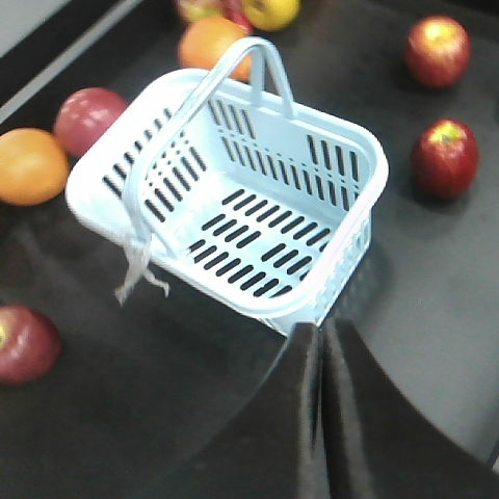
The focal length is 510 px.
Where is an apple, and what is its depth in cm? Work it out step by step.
Location: (438, 54)
Edges: (405, 51), (470, 51)
Size in pixels = 470 - 405 = 65 px
Real size ≈ 7.8 cm
Distance = focal length * real size / size in pixels = 510 * 7.8 / 65 = 61.2 cm
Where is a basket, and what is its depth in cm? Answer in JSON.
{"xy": [230, 184], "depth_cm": 63.5}
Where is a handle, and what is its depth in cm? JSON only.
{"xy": [264, 52], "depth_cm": 42.3}
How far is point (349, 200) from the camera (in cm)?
54.0
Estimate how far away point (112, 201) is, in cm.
51.9
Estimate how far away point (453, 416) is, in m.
0.474
